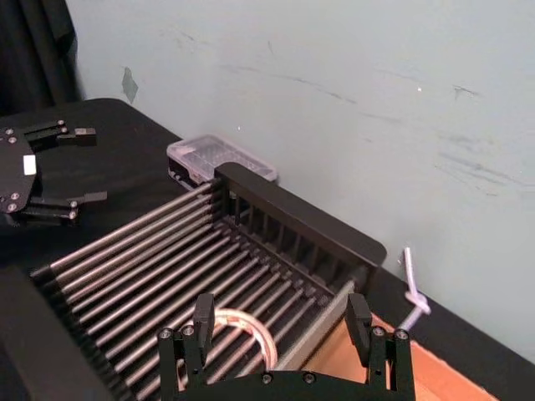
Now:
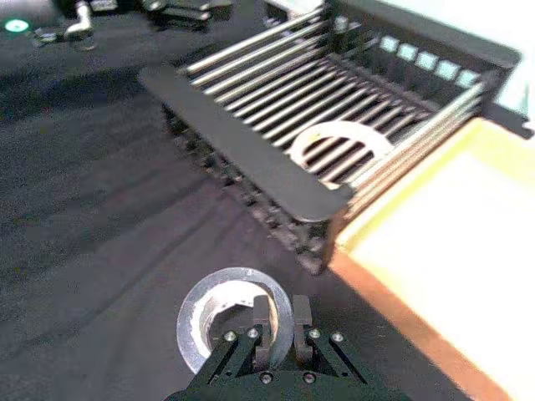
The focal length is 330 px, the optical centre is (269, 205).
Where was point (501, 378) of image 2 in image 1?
out of view
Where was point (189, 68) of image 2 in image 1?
[52, 266]
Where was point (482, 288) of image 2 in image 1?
out of view
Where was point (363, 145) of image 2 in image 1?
[250, 335]
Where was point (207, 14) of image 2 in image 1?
[75, 212]
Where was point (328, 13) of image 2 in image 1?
[220, 185]
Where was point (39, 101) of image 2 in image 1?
out of view
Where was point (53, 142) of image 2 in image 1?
out of view
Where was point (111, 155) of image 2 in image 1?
out of view
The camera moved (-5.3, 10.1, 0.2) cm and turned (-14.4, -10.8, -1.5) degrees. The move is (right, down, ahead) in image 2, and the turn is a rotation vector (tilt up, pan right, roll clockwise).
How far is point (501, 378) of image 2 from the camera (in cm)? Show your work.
Same point in image 1: out of view, so can't triangulate
Estimated depth ≈ 17.6 cm
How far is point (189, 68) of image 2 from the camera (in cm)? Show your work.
Same point in image 1: (52, 266)
Lens distortion: small
Without the rotation = (52, 266) rotated by (14.4, 10.8, 1.5) degrees = (134, 176)
Parallax in y = 176 − 68 = 108 px
Pixels from centre = 176 − 205 = -29 px
Depth = (focal length × move down − pixels from centre × move ahead) / parallax = (330 × 10.1 − (-29) × 0.2) / 108 = (3333 − (-5.8)) / 108 = 3338.8 / 108 = 30.9 cm
